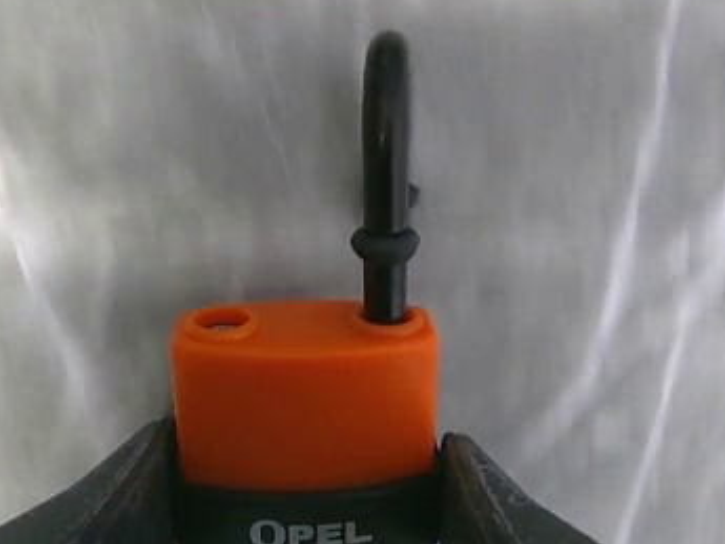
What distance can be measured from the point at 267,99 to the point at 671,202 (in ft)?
0.286

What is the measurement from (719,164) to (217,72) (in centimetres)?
10.6

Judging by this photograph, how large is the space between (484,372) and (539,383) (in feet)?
0.043

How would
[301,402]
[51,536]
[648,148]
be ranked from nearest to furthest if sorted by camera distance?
1. [51,536]
2. [301,402]
3. [648,148]

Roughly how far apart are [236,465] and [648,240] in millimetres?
100

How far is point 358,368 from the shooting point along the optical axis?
0.124 m

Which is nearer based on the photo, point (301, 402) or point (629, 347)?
point (301, 402)

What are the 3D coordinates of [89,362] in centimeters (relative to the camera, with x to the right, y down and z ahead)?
(-4.9, 1.6, 14.5)

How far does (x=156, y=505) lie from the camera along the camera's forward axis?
115 mm

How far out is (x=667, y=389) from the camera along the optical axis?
181mm

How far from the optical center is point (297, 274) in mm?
154

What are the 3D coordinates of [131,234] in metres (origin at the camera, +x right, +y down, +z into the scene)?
(-0.040, -0.006, 0.145)

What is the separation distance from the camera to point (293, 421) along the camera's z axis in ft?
0.407

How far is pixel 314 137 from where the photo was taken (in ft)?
0.498

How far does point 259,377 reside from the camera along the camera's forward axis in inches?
4.82

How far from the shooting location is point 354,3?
15.1cm

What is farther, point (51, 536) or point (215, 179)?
point (215, 179)

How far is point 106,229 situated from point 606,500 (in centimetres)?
12.1

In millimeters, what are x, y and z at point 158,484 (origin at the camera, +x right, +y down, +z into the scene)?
(-30, 31, 118)

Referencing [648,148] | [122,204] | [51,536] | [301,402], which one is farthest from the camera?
[648,148]

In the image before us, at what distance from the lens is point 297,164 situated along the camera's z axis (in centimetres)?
15.2

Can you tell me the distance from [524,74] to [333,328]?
2.63 inches

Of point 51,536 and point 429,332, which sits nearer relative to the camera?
point 51,536
